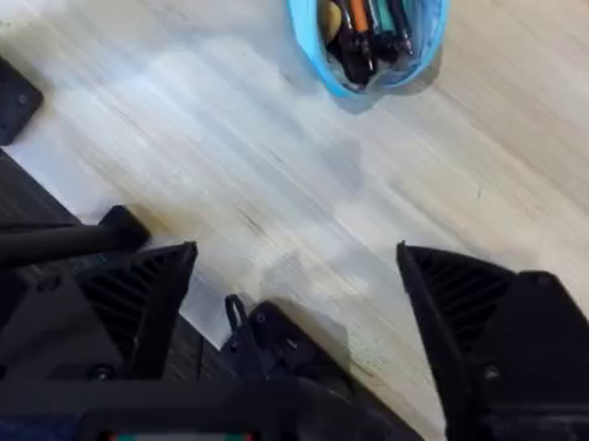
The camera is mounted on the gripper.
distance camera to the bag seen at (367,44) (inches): 14.7
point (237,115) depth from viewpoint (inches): 16.7
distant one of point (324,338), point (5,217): point (5,217)
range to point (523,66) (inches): 15.4
